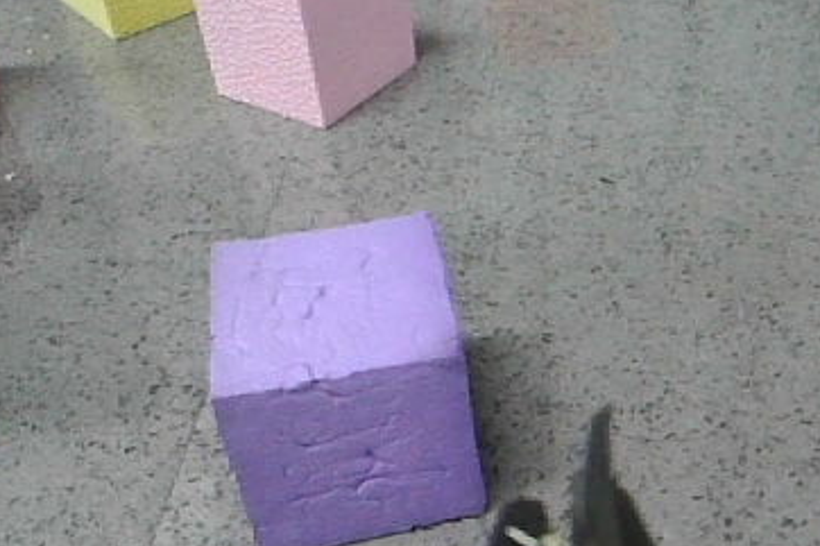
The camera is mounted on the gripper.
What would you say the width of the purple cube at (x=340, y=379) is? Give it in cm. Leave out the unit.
6

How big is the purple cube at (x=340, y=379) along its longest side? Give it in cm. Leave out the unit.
8

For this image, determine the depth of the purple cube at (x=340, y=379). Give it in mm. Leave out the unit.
257

